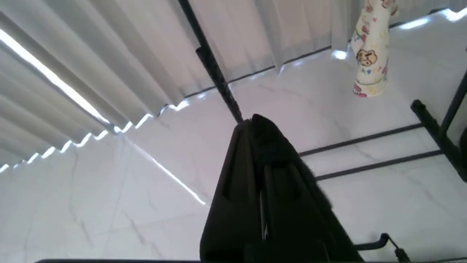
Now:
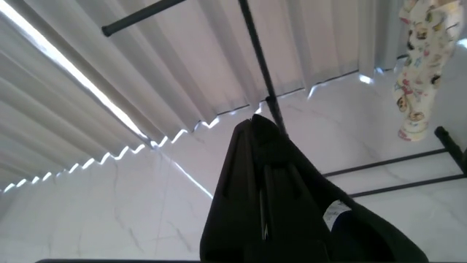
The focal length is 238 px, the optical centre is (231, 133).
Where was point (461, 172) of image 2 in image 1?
[438, 148]
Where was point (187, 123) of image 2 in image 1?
[152, 107]
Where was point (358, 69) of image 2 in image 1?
[331, 45]
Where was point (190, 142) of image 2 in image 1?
[155, 127]
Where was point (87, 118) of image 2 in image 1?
[38, 101]
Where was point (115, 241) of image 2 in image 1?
[66, 234]
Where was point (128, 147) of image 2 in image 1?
[90, 134]
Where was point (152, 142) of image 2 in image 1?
[115, 128]
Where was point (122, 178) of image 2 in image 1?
[81, 167]
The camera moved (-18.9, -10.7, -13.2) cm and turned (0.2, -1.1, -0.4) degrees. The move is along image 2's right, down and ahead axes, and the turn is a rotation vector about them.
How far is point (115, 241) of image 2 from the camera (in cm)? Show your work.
In image 1: (66, 234)
Lens distortion: small
Without the rotation = (66, 234) rotated by (-0.2, 1.1, 0.4) degrees = (72, 233)
Parallax in x = 72 − 115 = -43 px
Pixels from centre = 72 − 231 = -159 px
Depth = (focal length × move right − pixels from centre × move ahead) / parallax = (238 × (-18.9) − (-159) × (-13.2)) / (-43) = (-4498.2 − 2098.8) / (-43) = -6597 / (-43) = 153.4 cm
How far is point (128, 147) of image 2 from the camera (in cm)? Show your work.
In image 1: (90, 134)
Lens distortion: small
Without the rotation = (90, 134) rotated by (-0.2, 1.1, 0.4) degrees = (96, 134)
Parallax in x = 96 − 128 = -32 px
Pixels from centre = 96 − 231 = -135 px
Depth = (focal length × move right − pixels from centre × move ahead) / parallax = (238 × (-18.9) − (-135) × (-13.2)) / (-32) = (-4498.2 − 1782) / (-32) = -6280.2 / (-32) = 196.3 cm
